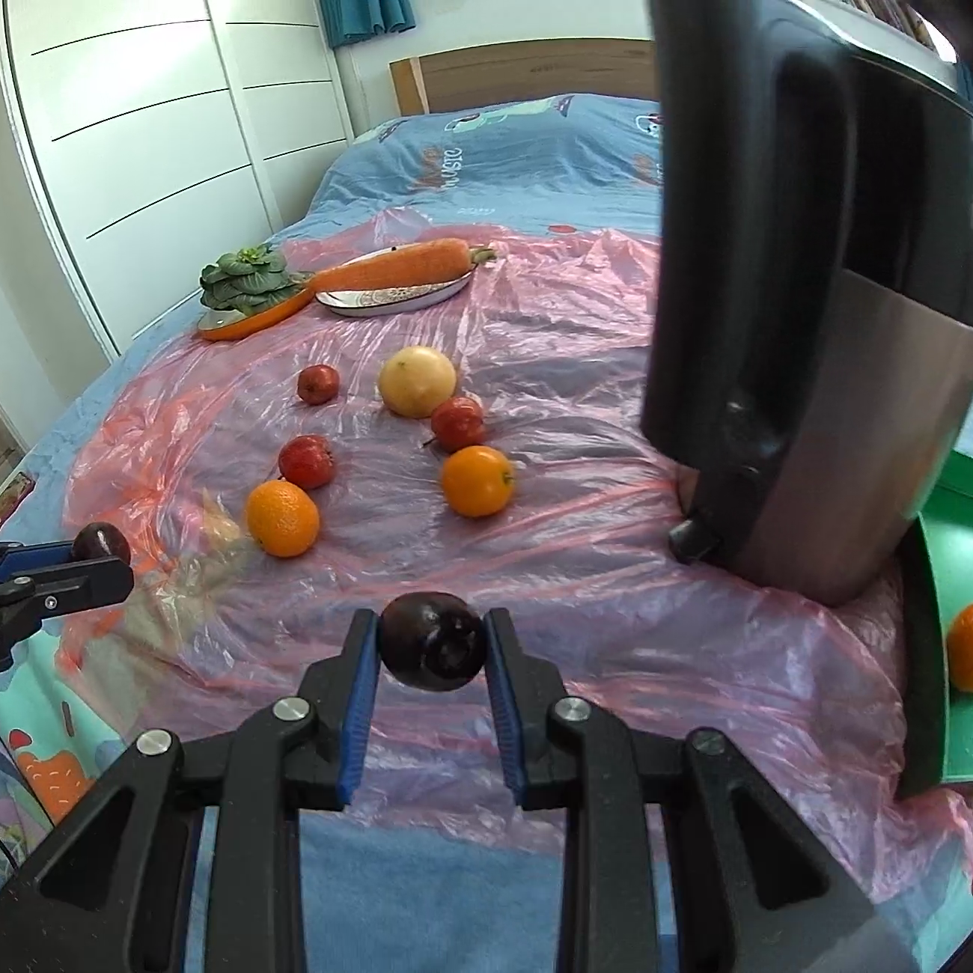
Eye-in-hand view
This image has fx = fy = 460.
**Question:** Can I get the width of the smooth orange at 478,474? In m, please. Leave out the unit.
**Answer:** 0.038

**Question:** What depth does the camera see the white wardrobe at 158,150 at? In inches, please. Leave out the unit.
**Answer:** 31.3

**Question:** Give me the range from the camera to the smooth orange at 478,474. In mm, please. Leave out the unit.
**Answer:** 236

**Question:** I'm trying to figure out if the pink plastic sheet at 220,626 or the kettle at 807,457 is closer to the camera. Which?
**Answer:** kettle

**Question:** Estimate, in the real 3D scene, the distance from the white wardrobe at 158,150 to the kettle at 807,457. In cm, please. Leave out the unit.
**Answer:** 143.0

